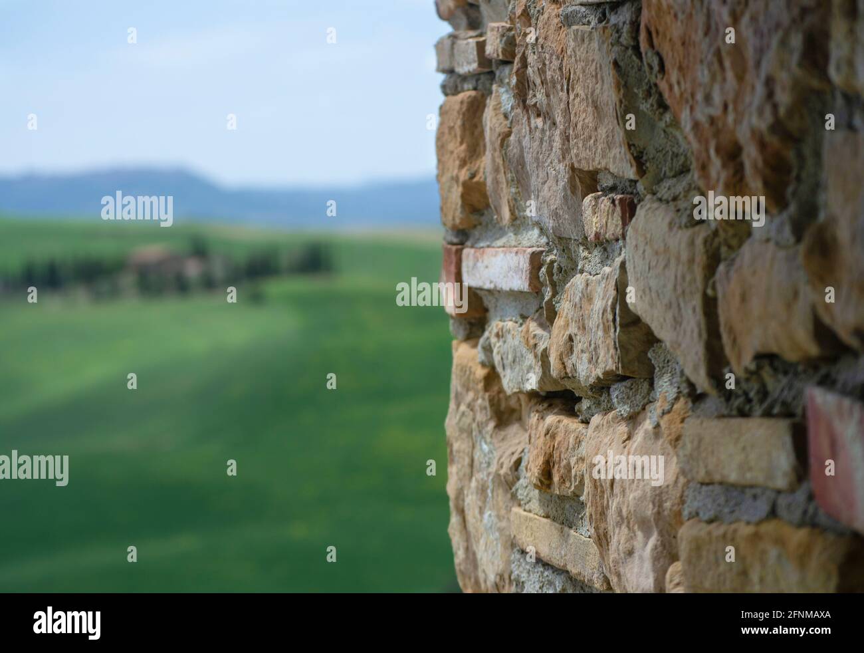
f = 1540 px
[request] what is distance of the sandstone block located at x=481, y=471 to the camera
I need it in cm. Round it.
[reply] approximately 271 centimeters
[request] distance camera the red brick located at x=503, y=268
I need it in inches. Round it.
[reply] approximately 101 inches
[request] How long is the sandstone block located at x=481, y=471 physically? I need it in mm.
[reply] approximately 436 millimeters
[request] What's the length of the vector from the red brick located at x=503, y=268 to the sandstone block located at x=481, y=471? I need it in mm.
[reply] approximately 383 millimeters
